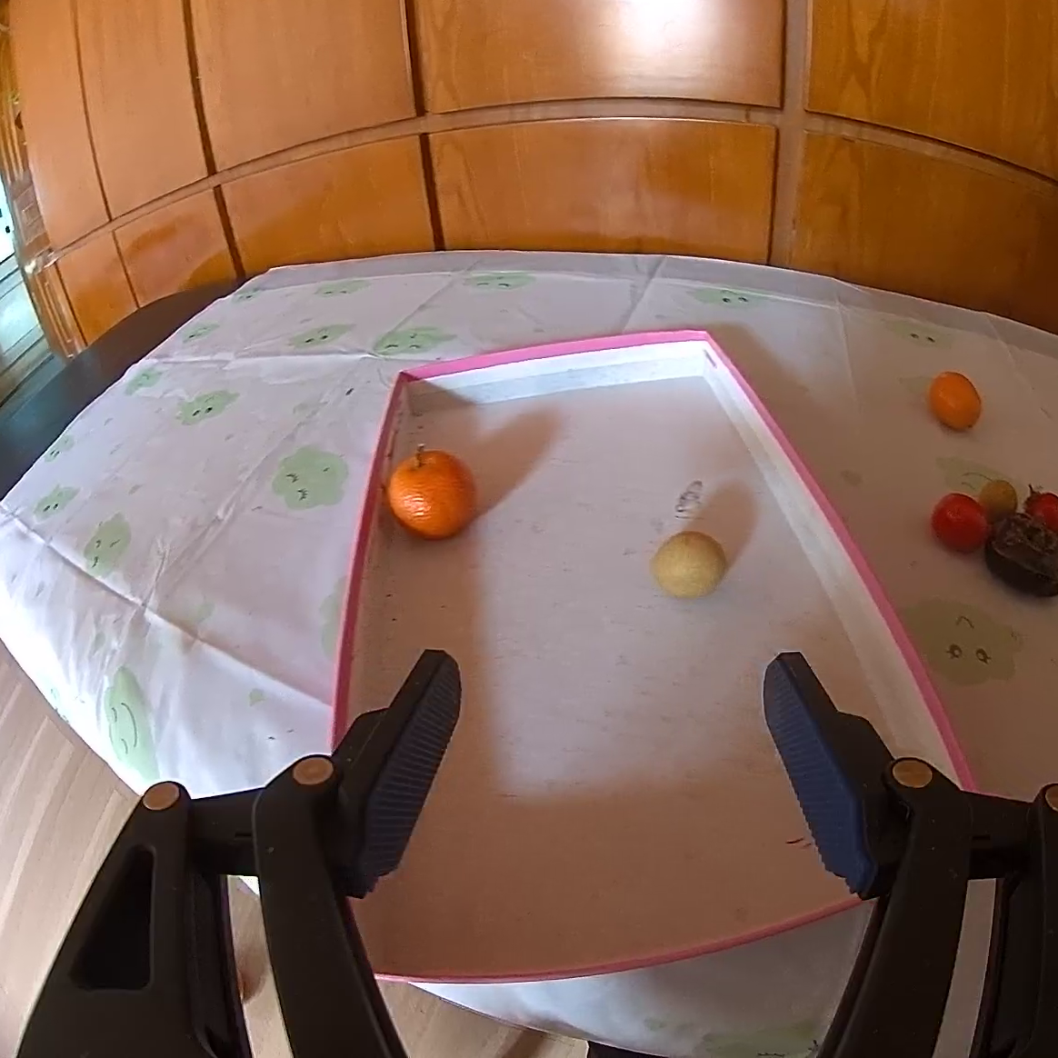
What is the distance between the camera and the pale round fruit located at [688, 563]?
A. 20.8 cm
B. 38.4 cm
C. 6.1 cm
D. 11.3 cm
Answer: A
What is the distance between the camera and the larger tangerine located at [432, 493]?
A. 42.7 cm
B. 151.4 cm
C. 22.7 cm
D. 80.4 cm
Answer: C
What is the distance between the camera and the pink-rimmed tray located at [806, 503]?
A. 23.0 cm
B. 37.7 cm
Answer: A
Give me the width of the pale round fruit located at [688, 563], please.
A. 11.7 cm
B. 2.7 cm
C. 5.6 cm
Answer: B
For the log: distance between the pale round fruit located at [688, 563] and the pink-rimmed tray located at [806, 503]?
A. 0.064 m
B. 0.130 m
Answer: A
